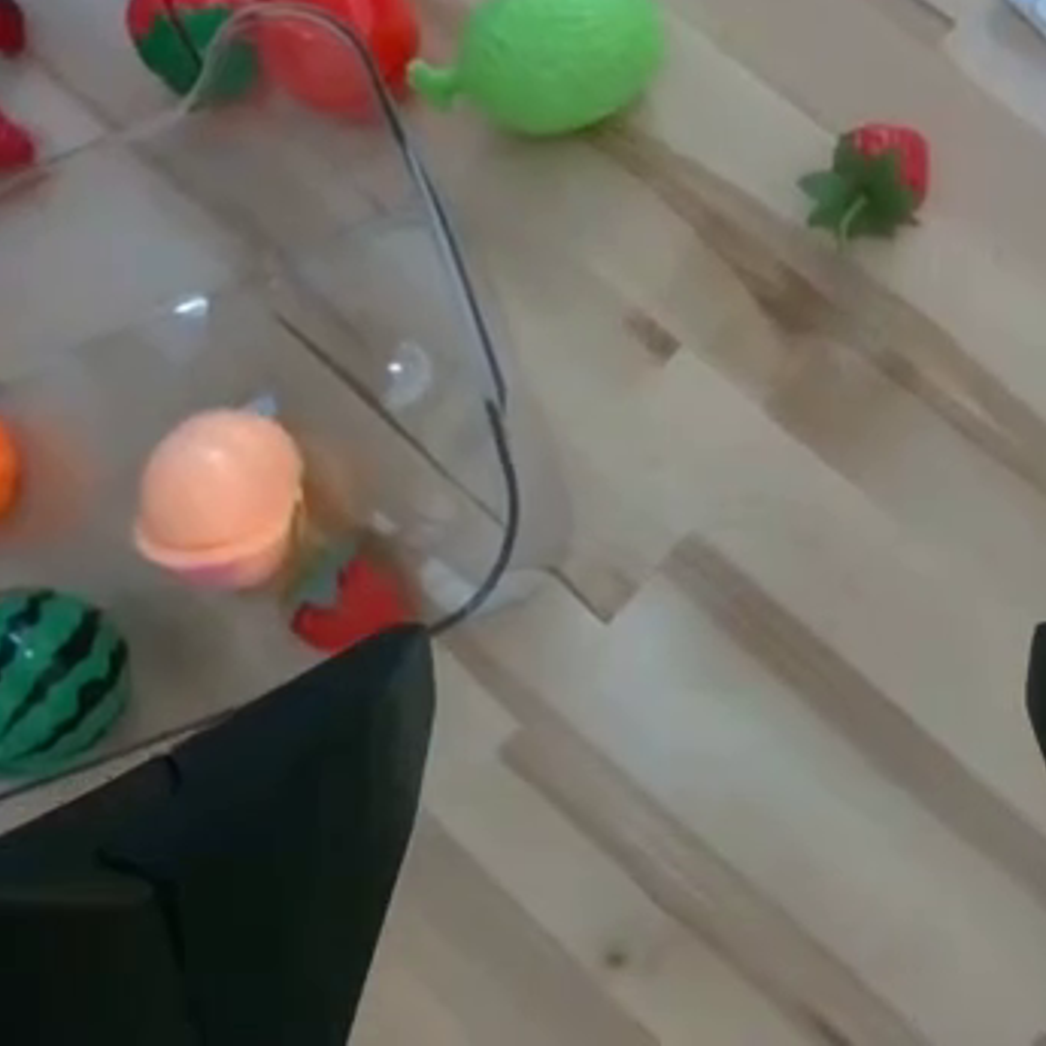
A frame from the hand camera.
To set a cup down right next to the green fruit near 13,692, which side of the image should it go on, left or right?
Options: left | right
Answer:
left
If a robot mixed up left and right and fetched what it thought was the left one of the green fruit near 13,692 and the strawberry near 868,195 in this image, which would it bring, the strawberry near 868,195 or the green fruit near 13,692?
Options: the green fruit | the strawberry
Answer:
the strawberry
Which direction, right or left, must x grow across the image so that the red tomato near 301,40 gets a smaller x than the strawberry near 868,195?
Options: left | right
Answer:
right
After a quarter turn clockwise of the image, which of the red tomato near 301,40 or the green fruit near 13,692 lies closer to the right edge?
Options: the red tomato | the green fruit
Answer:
the red tomato
